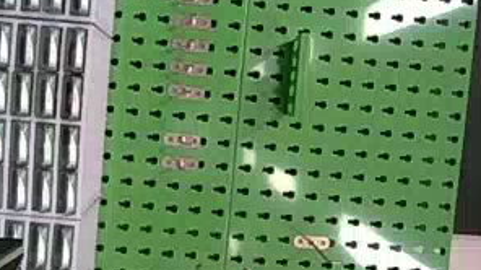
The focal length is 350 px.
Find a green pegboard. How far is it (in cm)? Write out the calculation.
Location: (327, 122)
Opposite edges: (111, 96), (463, 122)
Span in pixels = √((463 − 111)² + (122 − 96)²) = 353 px
Real span ≈ 76.2 cm
Depth = focal length × real span / span in pixels = 350 × 76.2 / 353 = 75.6 cm
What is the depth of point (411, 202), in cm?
75.9
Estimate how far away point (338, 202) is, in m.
0.757
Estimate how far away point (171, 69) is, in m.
0.743
